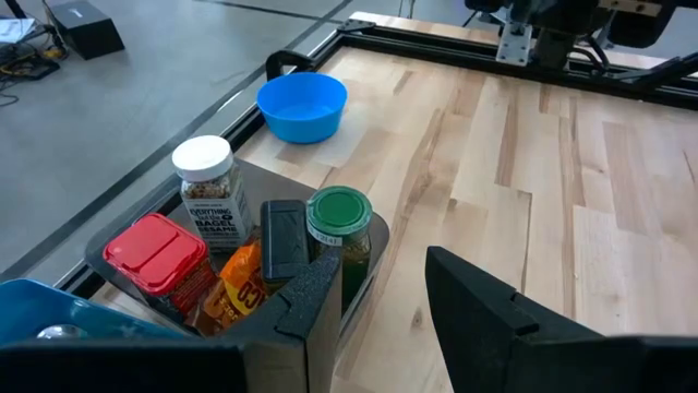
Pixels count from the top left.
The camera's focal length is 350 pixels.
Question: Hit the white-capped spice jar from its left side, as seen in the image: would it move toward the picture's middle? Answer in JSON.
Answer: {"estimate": "yes"}

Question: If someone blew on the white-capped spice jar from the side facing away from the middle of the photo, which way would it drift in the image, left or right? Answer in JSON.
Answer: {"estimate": "right"}

